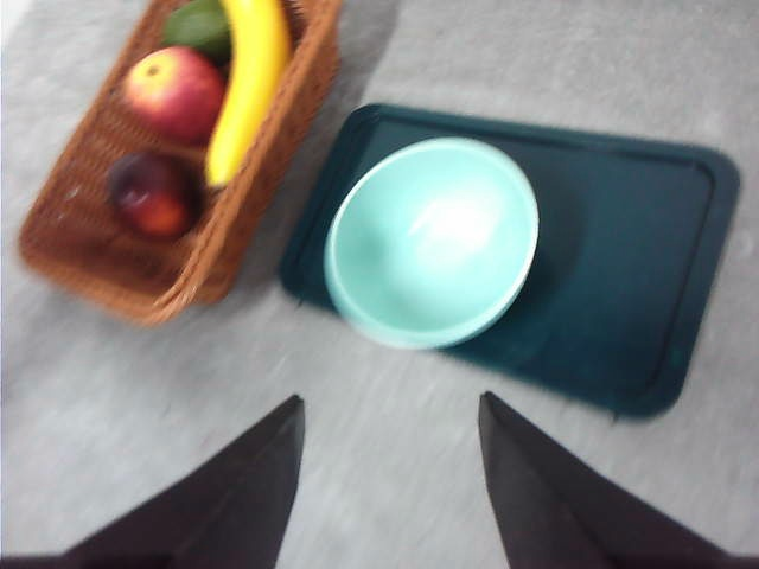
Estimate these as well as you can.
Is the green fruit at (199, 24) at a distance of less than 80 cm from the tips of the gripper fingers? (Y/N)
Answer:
Y
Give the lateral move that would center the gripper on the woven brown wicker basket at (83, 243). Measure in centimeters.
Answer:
25.9 cm to the left
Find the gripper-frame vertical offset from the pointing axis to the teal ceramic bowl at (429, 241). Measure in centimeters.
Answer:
3.1 cm down
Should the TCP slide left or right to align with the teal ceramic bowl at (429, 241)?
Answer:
Right
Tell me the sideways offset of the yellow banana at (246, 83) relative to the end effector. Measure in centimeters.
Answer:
10.4 cm to the left
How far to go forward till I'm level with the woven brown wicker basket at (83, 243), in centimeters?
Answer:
~33.3 cm
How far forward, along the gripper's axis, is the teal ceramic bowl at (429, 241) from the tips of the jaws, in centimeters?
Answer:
~23.9 cm
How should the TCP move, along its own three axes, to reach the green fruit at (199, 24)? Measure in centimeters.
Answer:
15.7 cm to the left, then 11.1 cm up, then 38.9 cm forward
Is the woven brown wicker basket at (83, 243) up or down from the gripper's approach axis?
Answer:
Down
